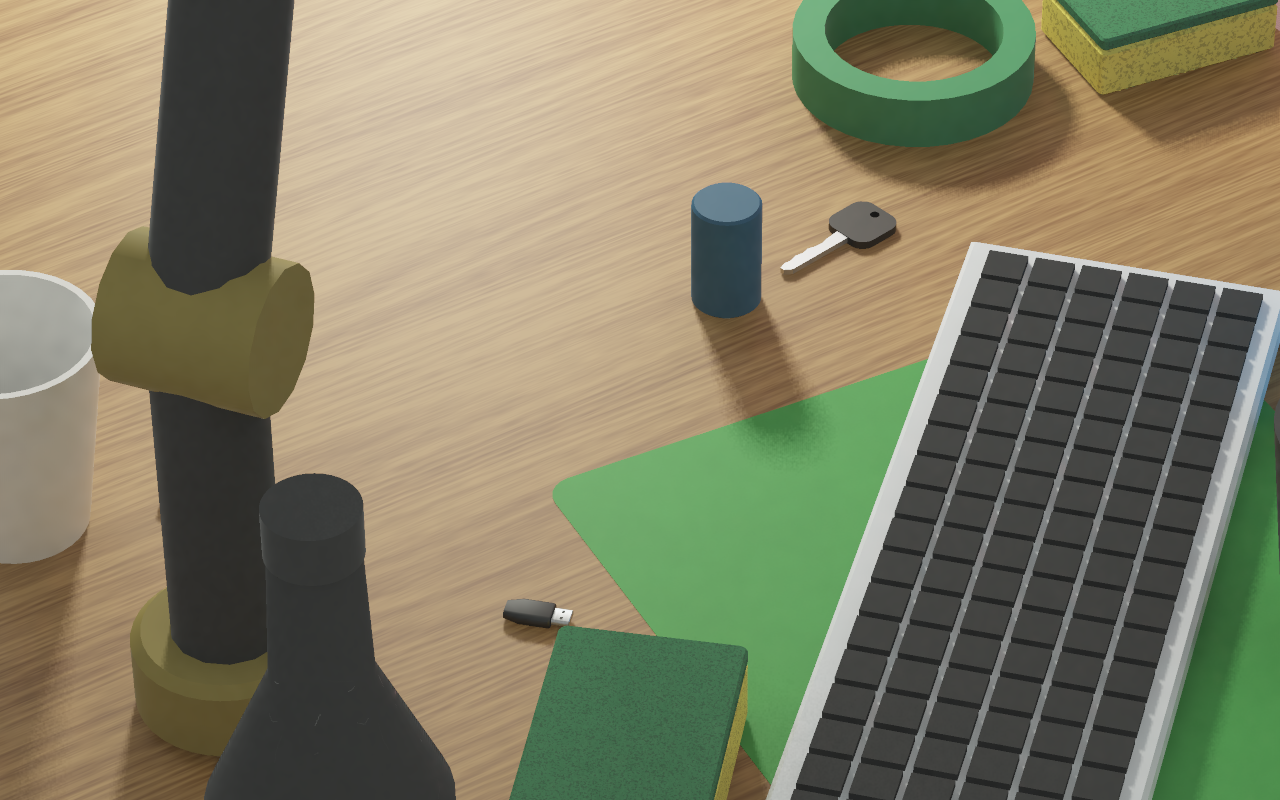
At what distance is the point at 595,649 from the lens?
1738mm

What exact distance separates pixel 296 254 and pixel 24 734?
0.30 meters

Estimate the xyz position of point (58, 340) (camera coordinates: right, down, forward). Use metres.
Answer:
(-0.220, -0.022, 1.826)

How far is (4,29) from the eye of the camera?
6.885 ft

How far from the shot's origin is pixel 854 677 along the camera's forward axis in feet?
5.74

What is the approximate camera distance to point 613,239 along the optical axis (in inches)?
77.94

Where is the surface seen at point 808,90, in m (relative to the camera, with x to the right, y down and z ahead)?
(0.071, -0.131, 2.042)

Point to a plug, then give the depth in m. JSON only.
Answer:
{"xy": [536, 613], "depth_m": 1.794}

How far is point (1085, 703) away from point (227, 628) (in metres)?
0.31

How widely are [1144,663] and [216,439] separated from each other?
13.82 inches

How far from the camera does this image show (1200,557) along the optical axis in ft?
5.92

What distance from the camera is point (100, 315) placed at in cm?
163.9

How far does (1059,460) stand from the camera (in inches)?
72.54

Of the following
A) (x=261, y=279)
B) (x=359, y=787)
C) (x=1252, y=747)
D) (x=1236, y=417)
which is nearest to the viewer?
(x=359, y=787)

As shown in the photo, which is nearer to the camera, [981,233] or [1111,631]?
[1111,631]

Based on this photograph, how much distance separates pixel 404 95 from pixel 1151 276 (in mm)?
340

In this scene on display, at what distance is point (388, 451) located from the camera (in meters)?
1.88

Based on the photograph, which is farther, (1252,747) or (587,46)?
(587,46)

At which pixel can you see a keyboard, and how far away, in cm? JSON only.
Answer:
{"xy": [1040, 539], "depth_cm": 181.2}
